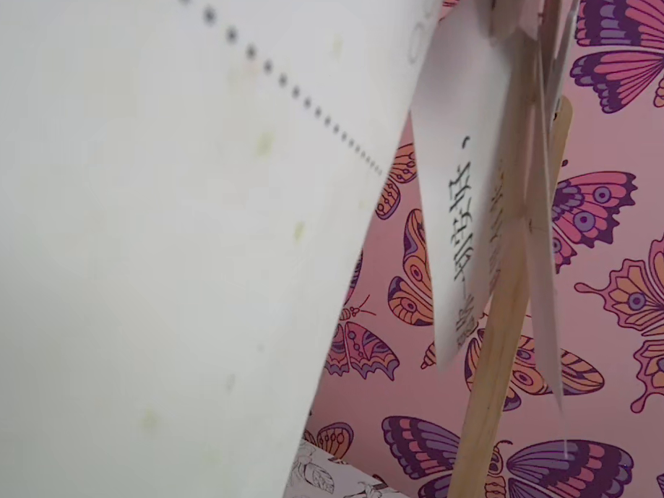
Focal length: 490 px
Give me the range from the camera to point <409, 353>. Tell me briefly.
Point <409, 353> appears at a camera distance of 76.0 cm.
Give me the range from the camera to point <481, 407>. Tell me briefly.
Point <481, 407> appears at a camera distance of 40.5 cm.
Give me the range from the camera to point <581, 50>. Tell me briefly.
Point <581, 50> appears at a camera distance of 65.0 cm.
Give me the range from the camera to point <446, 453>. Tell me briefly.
Point <446, 453> appears at a camera distance of 72.9 cm.
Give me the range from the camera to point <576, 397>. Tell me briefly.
Point <576, 397> appears at a camera distance of 64.7 cm.
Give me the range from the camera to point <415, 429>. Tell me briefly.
Point <415, 429> appears at a camera distance of 75.1 cm.
